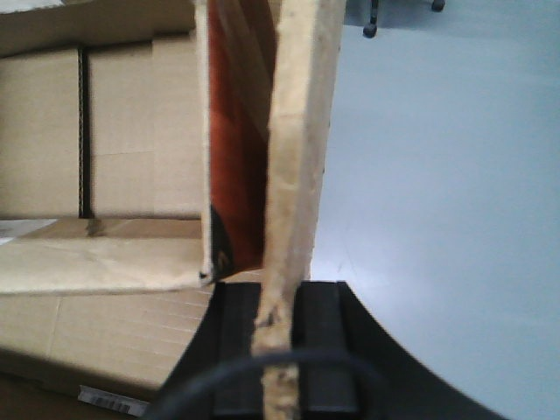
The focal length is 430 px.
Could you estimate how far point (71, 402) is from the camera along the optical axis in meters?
0.300

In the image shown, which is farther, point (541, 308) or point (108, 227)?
point (541, 308)

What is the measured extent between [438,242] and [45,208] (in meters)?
1.064

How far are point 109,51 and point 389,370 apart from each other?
0.301 m

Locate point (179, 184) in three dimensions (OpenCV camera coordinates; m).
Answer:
(-0.066, -0.008, 0.289)

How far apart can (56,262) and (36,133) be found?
19.0cm

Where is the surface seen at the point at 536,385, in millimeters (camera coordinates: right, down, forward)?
(620, 458, 1047)

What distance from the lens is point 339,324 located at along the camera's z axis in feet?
0.306

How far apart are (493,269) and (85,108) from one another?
3.728 ft

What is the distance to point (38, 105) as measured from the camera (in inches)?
12.15

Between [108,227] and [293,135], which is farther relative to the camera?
[108,227]

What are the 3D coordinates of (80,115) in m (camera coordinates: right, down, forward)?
(-0.138, -0.056, 0.303)

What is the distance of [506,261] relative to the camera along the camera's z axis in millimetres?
1153

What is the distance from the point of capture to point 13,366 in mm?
326

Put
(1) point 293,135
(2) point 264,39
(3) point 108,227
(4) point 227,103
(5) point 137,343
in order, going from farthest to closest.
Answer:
(5) point 137,343, (3) point 108,227, (2) point 264,39, (4) point 227,103, (1) point 293,135

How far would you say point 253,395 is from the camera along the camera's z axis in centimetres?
8.0

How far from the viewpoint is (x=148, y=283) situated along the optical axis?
5.58 inches

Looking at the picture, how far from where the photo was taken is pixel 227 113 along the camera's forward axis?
0.462 ft

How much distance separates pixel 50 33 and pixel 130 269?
21.4 cm

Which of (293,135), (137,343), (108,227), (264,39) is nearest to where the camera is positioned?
(293,135)

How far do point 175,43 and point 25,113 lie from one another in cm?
12.2

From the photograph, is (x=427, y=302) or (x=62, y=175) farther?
(x=427, y=302)

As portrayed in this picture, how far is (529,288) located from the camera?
1.127 m
